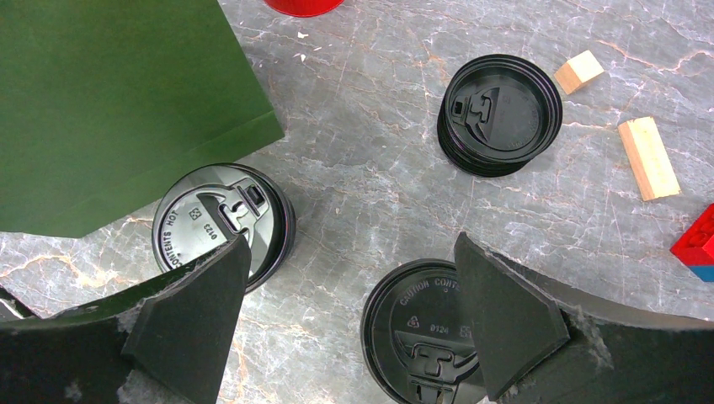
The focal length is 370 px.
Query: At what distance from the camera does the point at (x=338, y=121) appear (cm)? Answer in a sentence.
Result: Measured from the camera, the point at (x=338, y=121) is 34.7 centimeters away.
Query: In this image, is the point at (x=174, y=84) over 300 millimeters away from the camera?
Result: no
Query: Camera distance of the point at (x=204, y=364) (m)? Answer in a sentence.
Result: In camera coordinates, the point at (x=204, y=364) has a depth of 0.104 meters.
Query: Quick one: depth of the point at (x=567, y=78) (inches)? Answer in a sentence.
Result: Relative to the camera, the point at (x=567, y=78) sits at a depth of 13.5 inches.
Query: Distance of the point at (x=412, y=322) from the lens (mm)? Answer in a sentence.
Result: Relative to the camera, the point at (x=412, y=322) sits at a depth of 215 millimeters.
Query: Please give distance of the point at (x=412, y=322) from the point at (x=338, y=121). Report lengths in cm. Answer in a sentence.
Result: In the real scene, the point at (x=412, y=322) and the point at (x=338, y=121) are separated by 20.5 centimeters, point to point.
